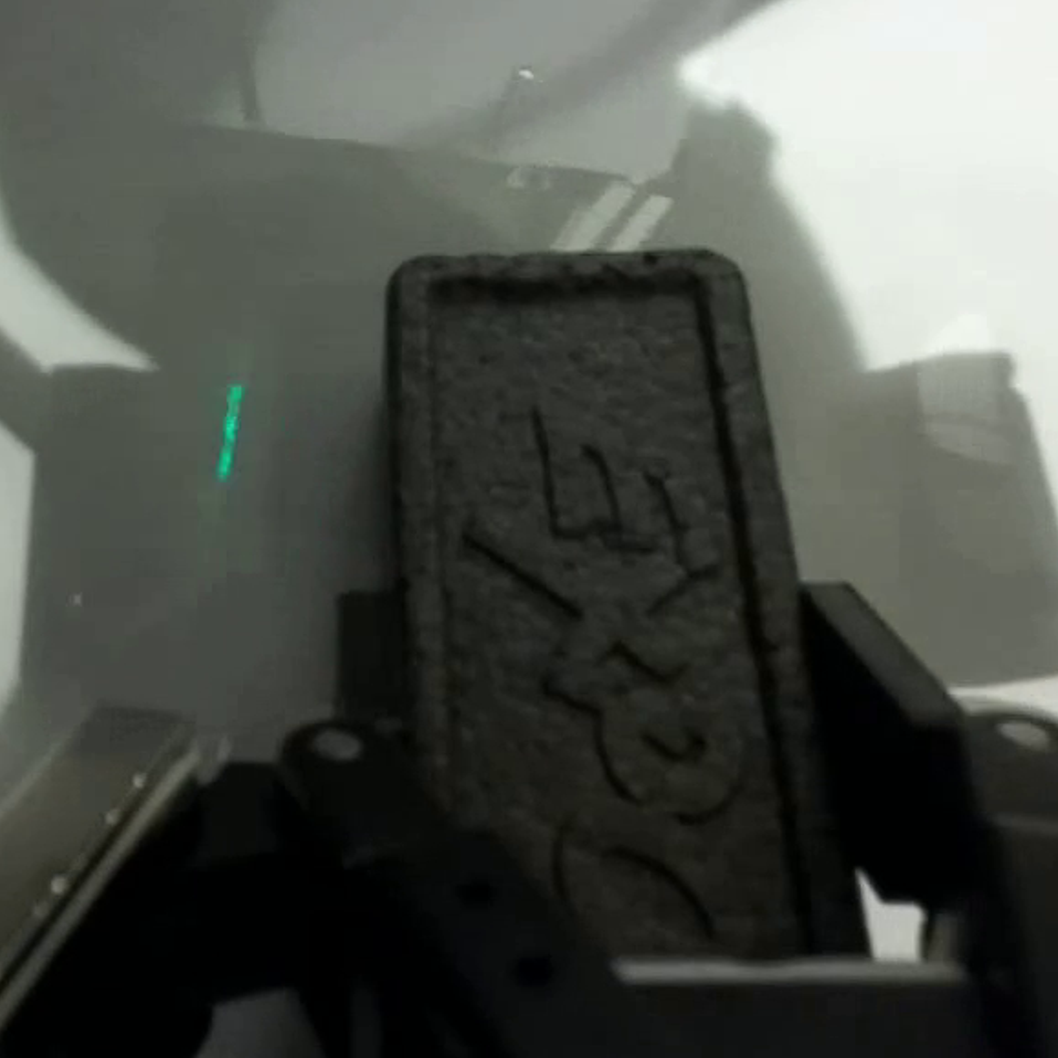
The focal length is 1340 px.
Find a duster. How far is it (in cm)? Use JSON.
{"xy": [583, 443], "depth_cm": 15.2}
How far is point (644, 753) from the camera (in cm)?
13.7
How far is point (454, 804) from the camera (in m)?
0.137
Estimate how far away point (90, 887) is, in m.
0.102
